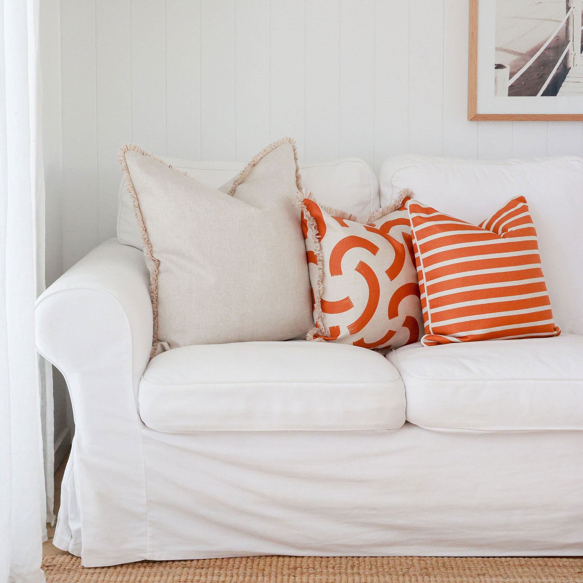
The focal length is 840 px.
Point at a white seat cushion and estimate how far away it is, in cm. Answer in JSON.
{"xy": [271, 387], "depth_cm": 170.0}
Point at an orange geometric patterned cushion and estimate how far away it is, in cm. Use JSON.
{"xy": [361, 275], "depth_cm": 194.9}
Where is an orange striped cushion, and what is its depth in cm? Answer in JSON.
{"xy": [479, 275], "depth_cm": 190.7}
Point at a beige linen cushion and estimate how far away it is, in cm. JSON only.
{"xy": [222, 250], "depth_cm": 190.1}
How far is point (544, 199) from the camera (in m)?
2.186
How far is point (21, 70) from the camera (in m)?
1.613
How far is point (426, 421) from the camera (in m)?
1.725
